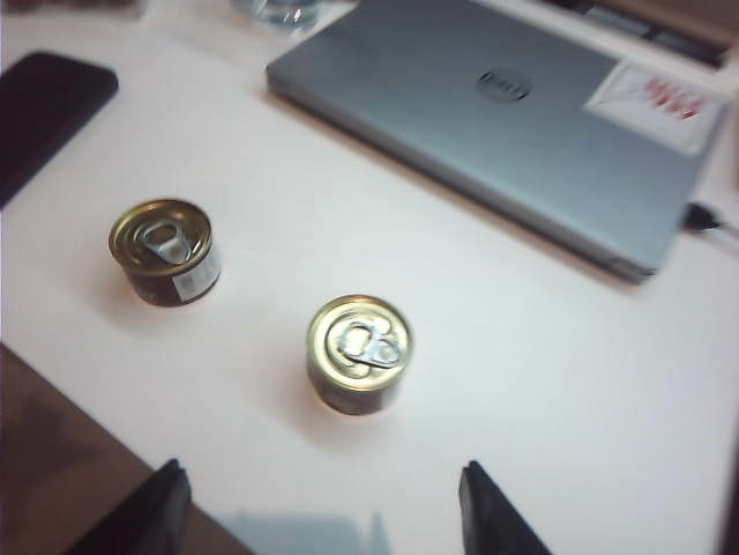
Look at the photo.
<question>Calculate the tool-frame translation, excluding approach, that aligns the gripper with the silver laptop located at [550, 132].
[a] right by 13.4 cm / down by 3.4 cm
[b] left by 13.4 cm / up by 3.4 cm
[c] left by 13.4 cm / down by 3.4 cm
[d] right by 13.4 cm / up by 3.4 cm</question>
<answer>[a]</answer>
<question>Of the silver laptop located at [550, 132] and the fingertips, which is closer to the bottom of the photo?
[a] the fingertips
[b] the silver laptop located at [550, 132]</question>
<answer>[a]</answer>
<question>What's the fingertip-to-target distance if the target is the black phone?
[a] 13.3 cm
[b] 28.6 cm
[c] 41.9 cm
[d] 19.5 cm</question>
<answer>[c]</answer>
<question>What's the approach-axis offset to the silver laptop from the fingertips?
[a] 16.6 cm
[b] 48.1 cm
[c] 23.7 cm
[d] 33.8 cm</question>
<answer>[d]</answer>
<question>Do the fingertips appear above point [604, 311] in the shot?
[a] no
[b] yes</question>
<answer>[a]</answer>
